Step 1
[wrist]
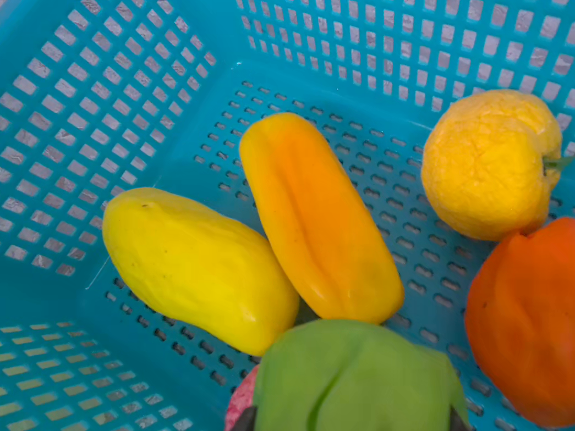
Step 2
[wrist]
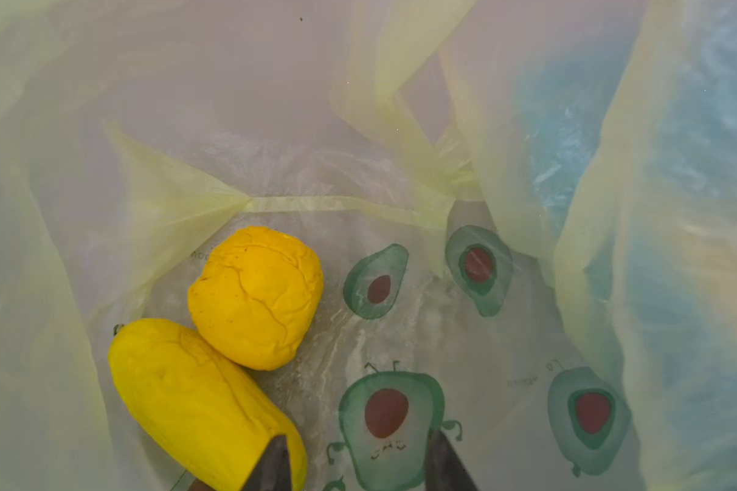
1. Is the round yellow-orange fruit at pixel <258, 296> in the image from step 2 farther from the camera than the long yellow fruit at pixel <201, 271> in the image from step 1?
yes
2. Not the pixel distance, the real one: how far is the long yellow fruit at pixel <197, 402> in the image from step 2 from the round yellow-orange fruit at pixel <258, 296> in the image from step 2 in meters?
0.053 m
